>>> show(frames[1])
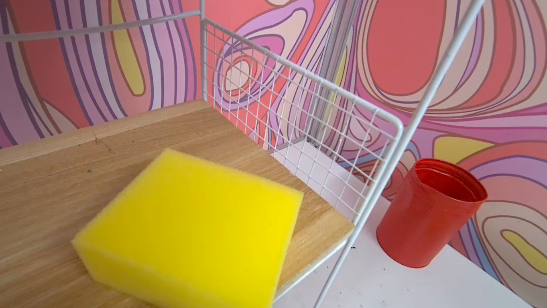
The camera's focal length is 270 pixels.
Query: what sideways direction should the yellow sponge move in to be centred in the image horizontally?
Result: right
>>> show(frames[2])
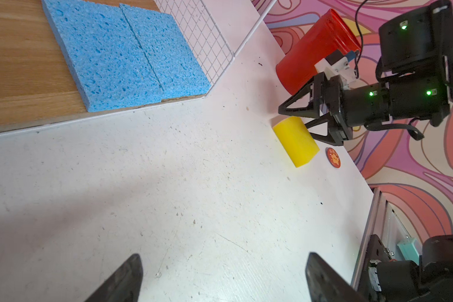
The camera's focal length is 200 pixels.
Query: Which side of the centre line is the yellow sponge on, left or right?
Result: right
